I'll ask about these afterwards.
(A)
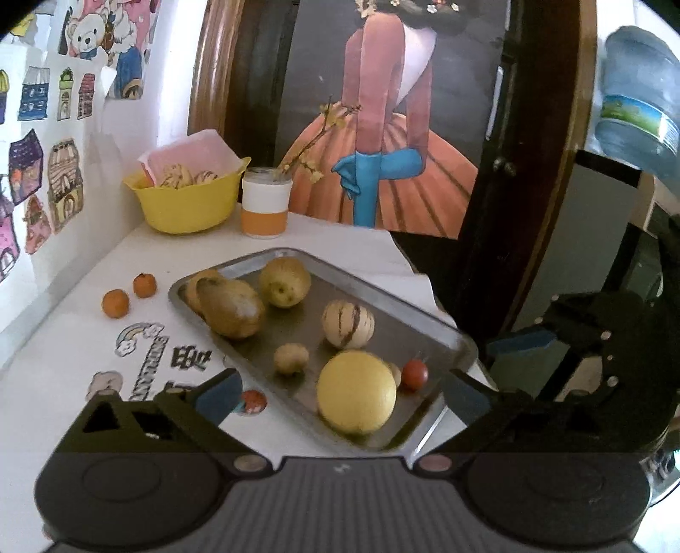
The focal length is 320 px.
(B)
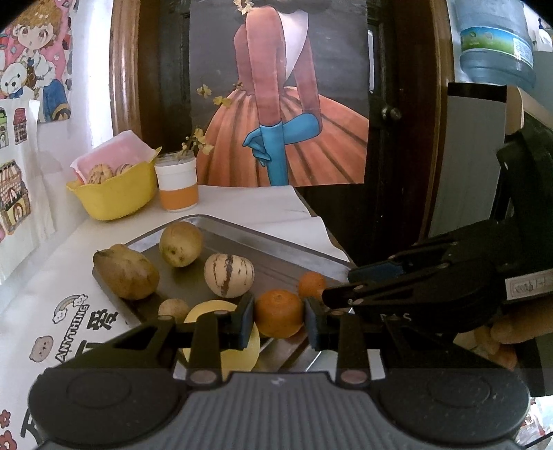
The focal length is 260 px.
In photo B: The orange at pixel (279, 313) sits 13.8 cm from the camera.
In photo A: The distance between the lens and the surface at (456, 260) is 100.6 cm.
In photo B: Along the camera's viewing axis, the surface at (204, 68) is 62.9 cm out.
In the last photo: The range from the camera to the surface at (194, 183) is 46.8 cm.
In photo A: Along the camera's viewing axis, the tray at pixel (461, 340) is 31.7 cm out.
